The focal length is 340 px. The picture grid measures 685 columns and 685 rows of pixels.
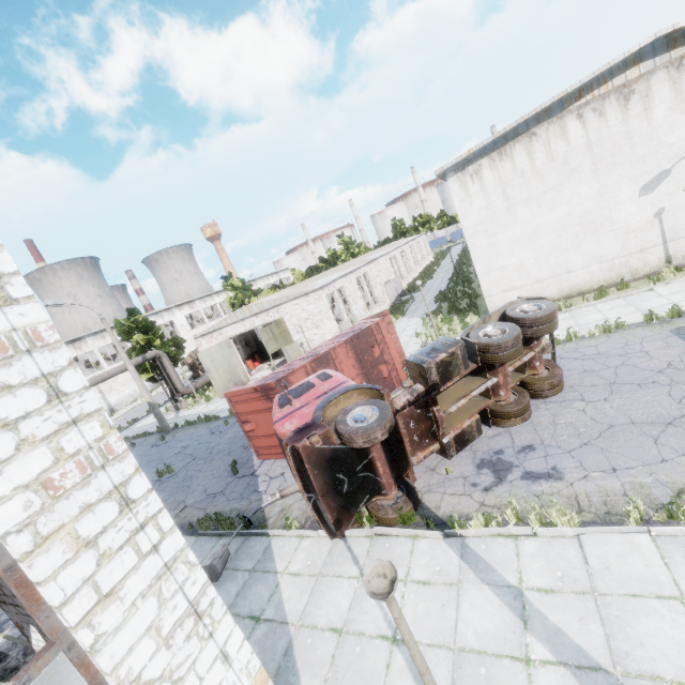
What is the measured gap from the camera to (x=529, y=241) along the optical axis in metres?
16.5

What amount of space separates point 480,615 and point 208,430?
1798 centimetres

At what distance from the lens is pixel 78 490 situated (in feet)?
10.4

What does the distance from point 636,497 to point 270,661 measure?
22.9 ft

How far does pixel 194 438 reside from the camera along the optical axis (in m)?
20.0

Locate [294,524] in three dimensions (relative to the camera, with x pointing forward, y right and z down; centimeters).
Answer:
(895, -125, 477)

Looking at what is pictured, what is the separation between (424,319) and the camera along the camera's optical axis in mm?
23922

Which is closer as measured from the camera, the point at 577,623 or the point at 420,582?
the point at 577,623

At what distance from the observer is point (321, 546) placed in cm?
816

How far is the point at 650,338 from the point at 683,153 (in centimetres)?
878

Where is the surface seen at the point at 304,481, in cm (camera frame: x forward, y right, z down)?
(749, -83, 303)

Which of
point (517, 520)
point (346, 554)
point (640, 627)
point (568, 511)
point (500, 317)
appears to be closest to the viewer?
point (640, 627)

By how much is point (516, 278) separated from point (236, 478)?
1596cm

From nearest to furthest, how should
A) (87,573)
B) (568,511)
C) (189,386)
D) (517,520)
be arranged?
(87,573) < (568,511) < (517,520) < (189,386)

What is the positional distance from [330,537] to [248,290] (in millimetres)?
36670

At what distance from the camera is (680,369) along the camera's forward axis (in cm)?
891

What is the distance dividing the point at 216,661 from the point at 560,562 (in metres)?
5.37

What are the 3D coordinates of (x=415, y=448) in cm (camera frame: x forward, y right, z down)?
(875, 187, 272)

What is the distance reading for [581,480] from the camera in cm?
701

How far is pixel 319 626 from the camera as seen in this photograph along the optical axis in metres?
6.33

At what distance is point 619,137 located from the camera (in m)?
14.1

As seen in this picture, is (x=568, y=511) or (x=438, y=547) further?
(x=438, y=547)

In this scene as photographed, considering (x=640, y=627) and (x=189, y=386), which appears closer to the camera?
(x=640, y=627)
